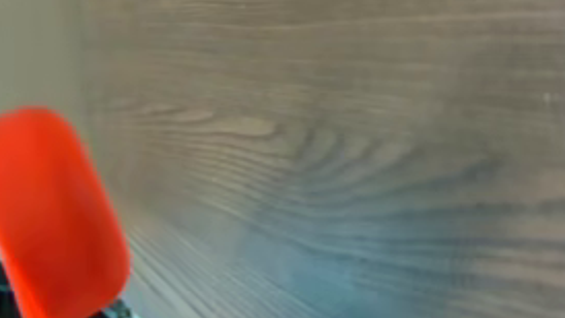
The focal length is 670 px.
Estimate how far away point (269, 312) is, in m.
0.49
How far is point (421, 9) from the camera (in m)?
0.32
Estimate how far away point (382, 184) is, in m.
0.36
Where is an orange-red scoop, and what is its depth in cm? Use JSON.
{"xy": [31, 174], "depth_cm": 16.9}
